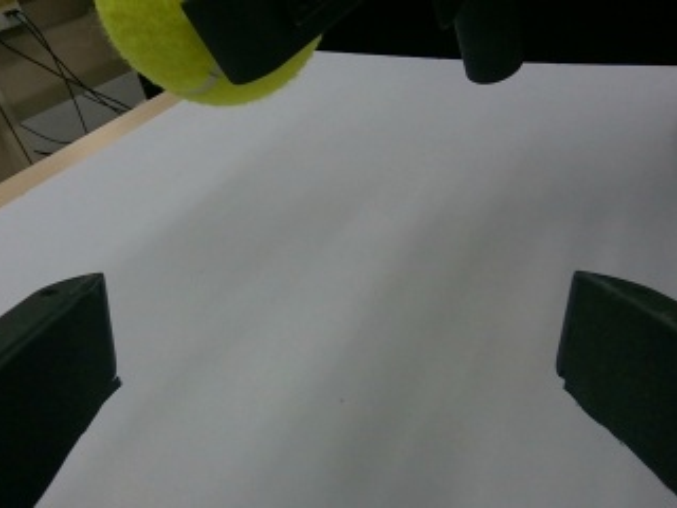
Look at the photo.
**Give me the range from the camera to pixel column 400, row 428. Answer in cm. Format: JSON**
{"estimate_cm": 21.3}

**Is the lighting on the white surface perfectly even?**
No, soft shadows fall across it in broad streaks.

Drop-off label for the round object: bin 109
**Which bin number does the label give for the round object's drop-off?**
The label gives bin 109.

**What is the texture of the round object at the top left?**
It has a fuzzy, felt-like texture.

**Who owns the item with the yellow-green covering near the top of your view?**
I can't tell from the photo.

